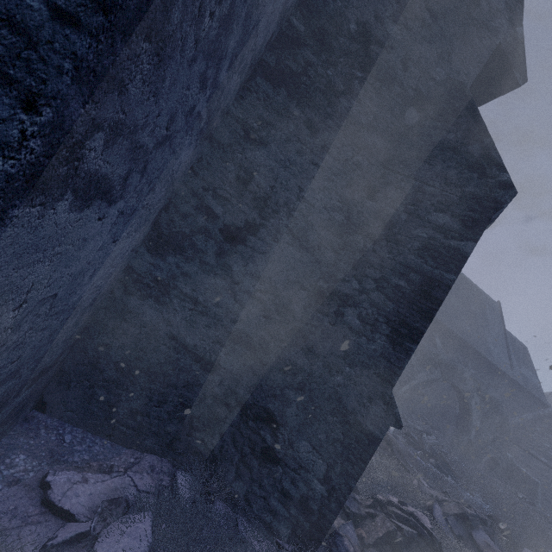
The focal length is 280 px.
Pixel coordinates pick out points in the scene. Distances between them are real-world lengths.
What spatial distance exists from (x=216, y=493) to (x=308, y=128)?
4532 mm

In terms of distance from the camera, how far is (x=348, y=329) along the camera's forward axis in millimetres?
3309

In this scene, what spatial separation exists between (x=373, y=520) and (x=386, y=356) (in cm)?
288

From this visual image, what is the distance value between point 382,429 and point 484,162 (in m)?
3.25

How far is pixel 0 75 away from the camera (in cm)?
76

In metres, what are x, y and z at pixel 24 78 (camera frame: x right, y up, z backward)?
(-0.70, 0.55, -0.77)

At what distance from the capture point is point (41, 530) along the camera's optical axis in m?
2.16

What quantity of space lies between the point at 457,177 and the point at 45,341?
14.5ft

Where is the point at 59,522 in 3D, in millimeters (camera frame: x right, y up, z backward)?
(-1784, -2034, -2279)

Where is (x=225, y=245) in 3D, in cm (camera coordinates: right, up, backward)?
(-61, 37, -334)

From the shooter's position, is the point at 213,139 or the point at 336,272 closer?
the point at 213,139

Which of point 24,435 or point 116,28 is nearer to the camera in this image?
point 116,28

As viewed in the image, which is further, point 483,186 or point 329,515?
point 483,186

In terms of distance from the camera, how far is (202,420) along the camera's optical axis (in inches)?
139

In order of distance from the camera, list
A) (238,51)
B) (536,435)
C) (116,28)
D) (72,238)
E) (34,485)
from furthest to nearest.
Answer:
(536,435) → (34,485) → (238,51) → (72,238) → (116,28)

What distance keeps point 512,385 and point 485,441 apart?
1034 cm

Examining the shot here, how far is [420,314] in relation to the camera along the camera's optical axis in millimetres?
3105

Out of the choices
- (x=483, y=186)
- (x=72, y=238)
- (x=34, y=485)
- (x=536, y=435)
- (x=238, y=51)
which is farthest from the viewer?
(x=536, y=435)

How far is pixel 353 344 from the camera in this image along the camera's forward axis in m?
3.25

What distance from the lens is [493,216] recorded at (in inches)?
127

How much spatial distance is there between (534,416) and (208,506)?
29.6 metres

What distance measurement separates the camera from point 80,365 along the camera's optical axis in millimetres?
3137

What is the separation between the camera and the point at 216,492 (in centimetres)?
329
